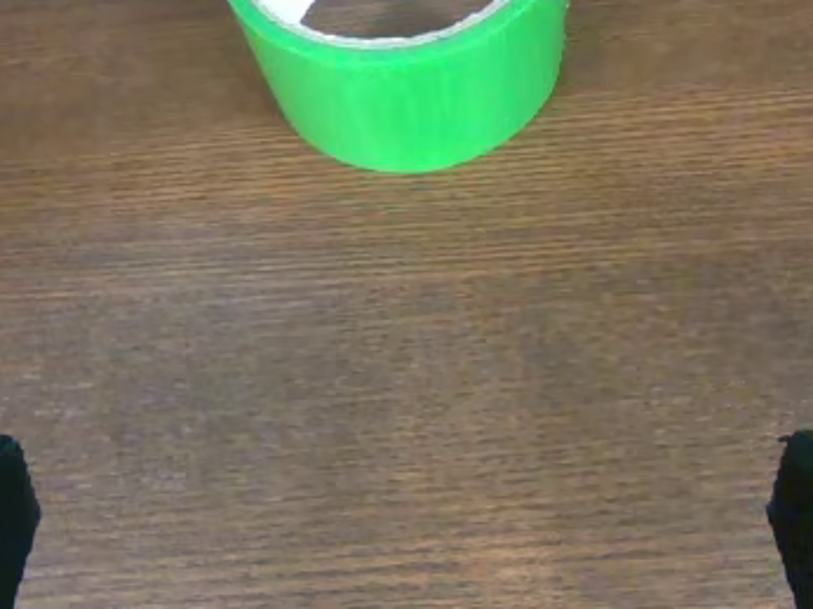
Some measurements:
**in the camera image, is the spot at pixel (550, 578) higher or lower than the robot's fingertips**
lower

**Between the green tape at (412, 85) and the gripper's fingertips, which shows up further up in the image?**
the green tape at (412, 85)

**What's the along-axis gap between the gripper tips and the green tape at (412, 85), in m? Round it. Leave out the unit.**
0.10

